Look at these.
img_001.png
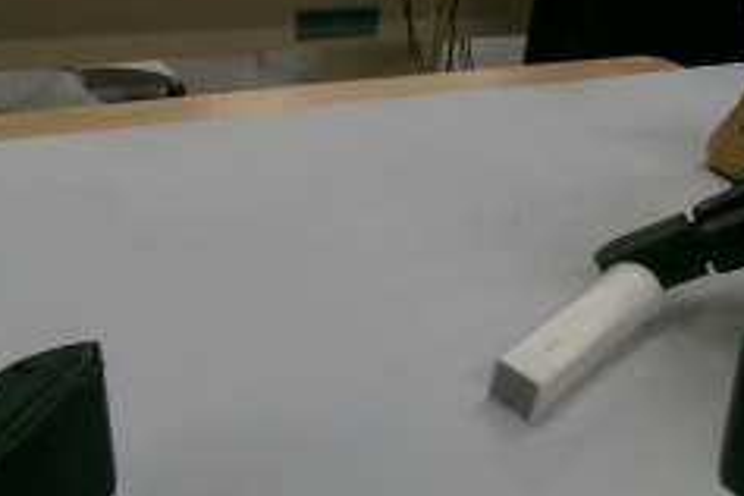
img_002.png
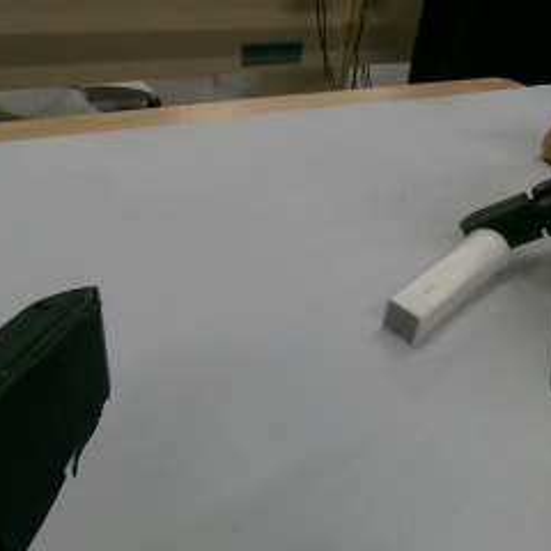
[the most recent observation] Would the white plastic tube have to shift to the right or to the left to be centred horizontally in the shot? Left
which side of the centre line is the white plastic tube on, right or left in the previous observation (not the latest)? Right
